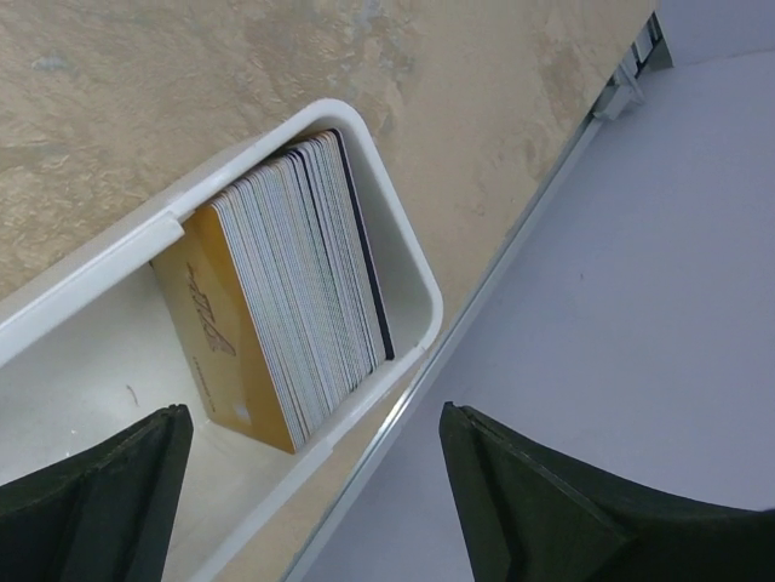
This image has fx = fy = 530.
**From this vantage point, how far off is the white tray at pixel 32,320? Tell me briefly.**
About 0.121 m from the camera.

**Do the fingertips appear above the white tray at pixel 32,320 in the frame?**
No.

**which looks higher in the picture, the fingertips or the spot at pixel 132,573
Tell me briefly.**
In the picture, the fingertips appear higher than the spot at pixel 132,573.

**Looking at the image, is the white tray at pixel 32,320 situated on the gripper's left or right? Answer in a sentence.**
I'm going with left.

